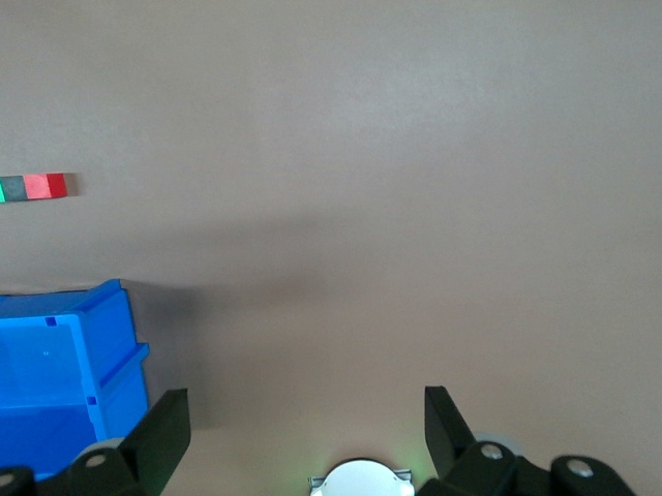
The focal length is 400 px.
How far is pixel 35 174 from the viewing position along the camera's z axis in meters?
0.611

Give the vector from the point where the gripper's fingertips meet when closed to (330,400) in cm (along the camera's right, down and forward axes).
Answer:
(0.5, 20.1, 52.5)

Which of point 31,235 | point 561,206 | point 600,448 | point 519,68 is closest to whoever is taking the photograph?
point 519,68

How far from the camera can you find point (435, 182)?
593mm

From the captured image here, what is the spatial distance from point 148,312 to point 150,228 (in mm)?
142

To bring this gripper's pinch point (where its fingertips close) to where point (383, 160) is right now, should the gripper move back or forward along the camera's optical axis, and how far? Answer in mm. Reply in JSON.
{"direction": "forward", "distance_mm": 424}

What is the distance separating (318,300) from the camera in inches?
25.39

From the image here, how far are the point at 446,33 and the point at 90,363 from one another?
2.126 ft

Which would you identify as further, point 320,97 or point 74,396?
point 74,396

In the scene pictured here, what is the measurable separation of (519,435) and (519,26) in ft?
2.137

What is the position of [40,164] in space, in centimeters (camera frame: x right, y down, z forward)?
(-44.8, -13.0, 60.7)

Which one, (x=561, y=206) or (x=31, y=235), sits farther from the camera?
(x=31, y=235)

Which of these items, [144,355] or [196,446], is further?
[196,446]

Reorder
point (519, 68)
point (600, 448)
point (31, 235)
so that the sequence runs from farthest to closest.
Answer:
point (600, 448), point (31, 235), point (519, 68)

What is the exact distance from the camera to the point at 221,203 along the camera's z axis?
0.612 m

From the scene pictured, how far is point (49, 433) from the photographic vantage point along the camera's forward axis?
619 millimetres

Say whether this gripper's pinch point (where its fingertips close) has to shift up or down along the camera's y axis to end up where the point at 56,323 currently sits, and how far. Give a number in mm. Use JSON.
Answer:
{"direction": "down", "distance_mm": 34}

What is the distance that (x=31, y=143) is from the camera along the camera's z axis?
0.599 meters

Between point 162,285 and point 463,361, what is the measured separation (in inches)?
20.06

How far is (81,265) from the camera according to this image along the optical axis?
0.644 m

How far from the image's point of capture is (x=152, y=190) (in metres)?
0.610

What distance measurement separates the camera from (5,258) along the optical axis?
64.6 centimetres

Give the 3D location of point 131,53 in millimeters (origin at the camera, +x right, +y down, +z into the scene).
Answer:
(-287, -279, 563)

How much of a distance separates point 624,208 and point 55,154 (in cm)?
86.1

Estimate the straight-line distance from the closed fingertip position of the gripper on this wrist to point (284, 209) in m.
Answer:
0.467

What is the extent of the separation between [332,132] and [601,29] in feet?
1.272

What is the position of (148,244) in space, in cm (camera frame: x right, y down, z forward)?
(-29.3, -0.8, 63.1)
